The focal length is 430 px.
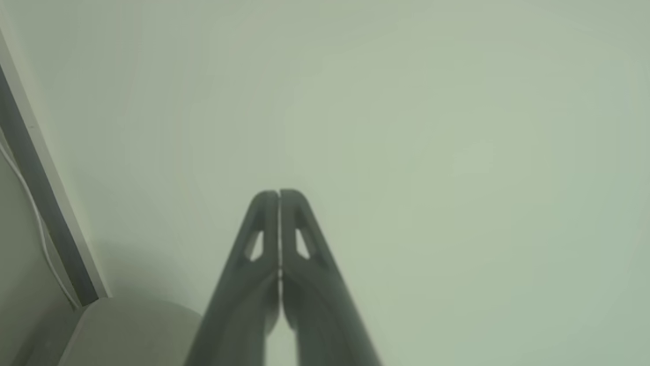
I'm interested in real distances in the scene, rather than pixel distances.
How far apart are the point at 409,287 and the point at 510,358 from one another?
0.324 metres

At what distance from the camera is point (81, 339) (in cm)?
66.1

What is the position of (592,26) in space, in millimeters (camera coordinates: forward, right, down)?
(601, 364, -213)

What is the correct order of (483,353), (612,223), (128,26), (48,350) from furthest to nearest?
1. (483,353)
2. (612,223)
3. (48,350)
4. (128,26)

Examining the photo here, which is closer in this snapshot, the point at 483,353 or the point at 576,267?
the point at 576,267

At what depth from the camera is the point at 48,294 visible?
2.546 ft

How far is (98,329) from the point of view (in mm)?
683

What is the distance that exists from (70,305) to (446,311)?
0.777m

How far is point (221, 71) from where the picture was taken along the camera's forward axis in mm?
630

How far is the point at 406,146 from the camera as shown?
0.702 metres

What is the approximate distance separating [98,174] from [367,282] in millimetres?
546

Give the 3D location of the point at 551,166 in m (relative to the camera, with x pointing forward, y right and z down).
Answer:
(0.720, 0.365, -0.028)

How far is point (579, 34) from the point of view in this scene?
607 mm

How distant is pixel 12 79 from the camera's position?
0.614 meters

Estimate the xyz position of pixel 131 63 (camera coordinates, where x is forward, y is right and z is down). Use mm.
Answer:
(619, -289, -180)

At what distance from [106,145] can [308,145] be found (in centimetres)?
34.2

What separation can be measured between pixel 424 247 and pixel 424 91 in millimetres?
306

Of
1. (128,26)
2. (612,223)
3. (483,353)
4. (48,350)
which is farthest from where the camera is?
(483,353)

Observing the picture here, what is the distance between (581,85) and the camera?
0.647 metres

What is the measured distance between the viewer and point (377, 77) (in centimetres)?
63.8

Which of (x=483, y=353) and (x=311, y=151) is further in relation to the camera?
(x=483, y=353)

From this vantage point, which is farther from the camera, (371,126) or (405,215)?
(405,215)

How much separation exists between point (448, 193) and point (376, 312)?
31.6 centimetres
